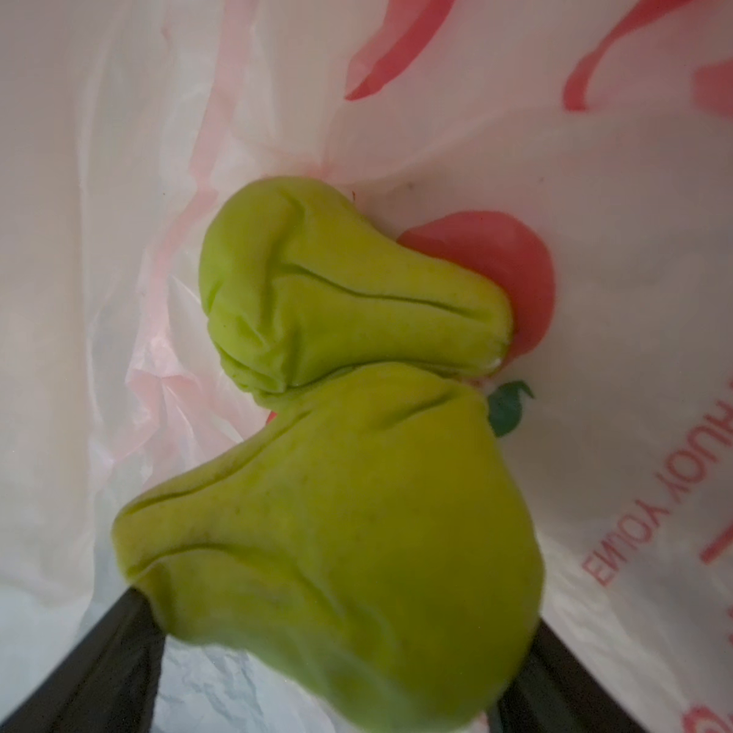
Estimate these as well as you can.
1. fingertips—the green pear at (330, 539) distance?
About 3.4 cm from the green pear at (330, 539).
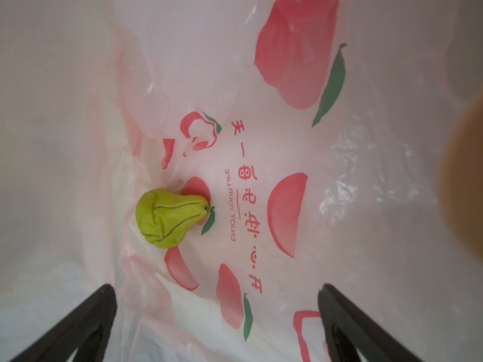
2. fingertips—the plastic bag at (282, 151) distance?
About 11.0 cm from the plastic bag at (282, 151).
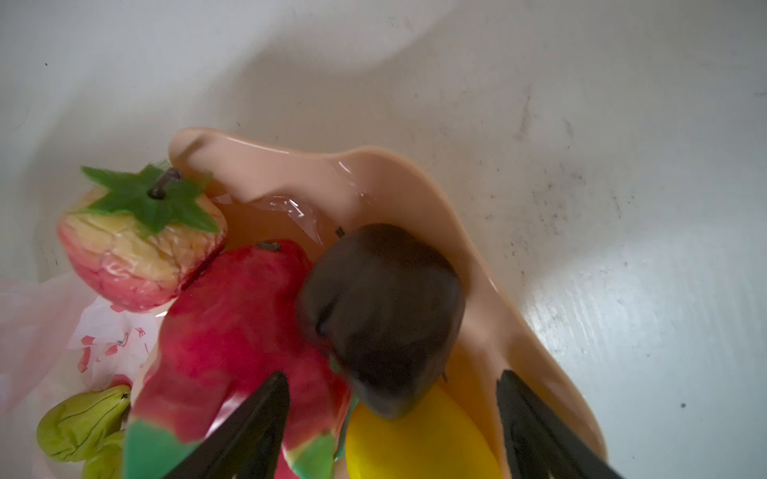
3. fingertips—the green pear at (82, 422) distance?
About 40.7 cm from the green pear at (82, 422).
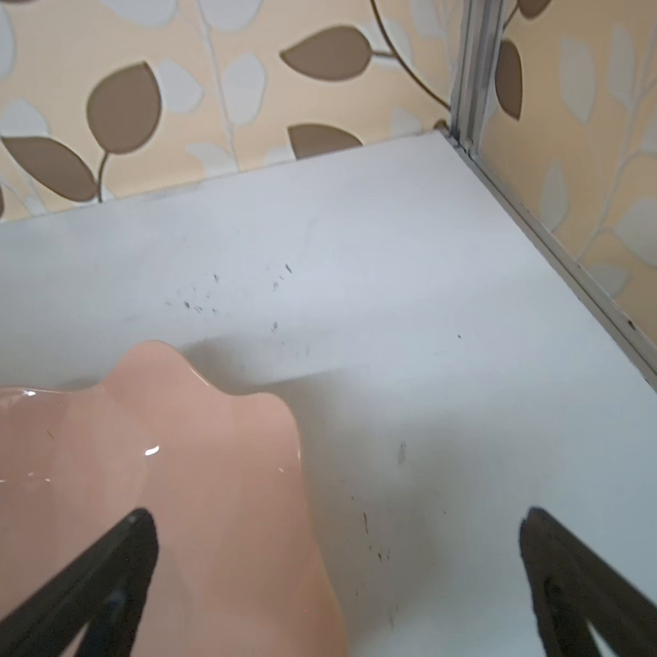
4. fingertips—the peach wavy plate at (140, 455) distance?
About 20.1 cm from the peach wavy plate at (140, 455).
